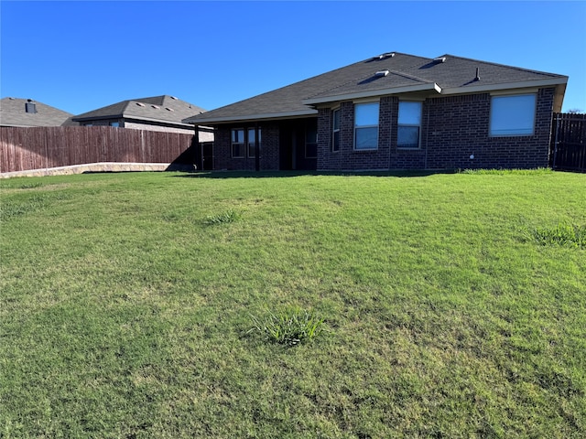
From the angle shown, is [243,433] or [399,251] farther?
[399,251]

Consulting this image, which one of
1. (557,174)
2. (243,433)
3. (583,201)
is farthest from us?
(557,174)

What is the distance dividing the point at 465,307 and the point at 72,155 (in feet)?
65.7

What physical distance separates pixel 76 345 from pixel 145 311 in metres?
0.65

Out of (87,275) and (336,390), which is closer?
(336,390)

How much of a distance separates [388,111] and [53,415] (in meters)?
12.2

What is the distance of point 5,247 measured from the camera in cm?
585

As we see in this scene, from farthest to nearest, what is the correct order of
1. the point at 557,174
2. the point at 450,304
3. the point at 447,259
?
the point at 557,174 → the point at 447,259 → the point at 450,304

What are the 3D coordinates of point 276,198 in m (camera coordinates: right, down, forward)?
(-0.31, -0.41, 7.72)

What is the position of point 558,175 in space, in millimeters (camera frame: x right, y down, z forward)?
(6549, -1093, 9891)

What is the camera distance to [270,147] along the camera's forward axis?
19.0 meters

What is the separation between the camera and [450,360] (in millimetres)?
2982

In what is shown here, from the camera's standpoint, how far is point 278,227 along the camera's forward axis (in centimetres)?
586

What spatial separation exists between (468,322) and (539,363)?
2.00 ft

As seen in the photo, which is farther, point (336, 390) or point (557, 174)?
point (557, 174)

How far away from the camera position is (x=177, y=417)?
105 inches

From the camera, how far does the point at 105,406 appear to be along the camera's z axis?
2777 millimetres

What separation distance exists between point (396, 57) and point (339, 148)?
634 cm

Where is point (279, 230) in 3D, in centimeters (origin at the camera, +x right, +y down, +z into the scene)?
(-19, 15, 574)

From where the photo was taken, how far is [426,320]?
346 cm

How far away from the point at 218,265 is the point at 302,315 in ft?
4.87

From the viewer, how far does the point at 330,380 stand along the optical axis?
290 cm

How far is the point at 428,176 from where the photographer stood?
10492 millimetres
